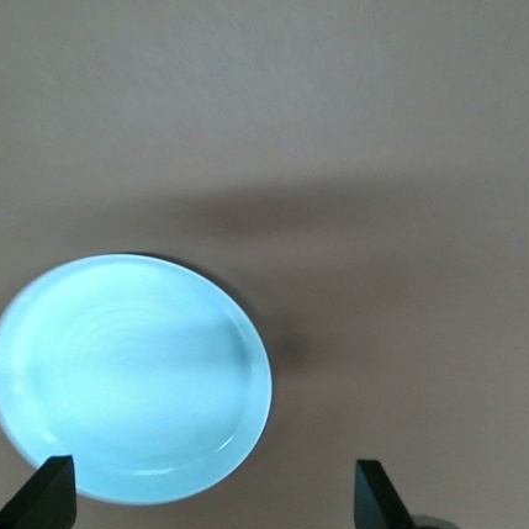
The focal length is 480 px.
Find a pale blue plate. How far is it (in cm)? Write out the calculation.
Pixel: (128, 366)
Opposite edges: (8, 307), (251, 448)
Span in pixels = √((251 − 8)² + (448 − 307)²) = 281 px
Real span ≈ 19.2 cm
Distance from the camera = focal length × real span / span in pixels = 480 × 19.2 / 281 = 32.8 cm
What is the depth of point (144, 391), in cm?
33.7
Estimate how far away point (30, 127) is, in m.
0.284
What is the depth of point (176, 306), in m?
0.318
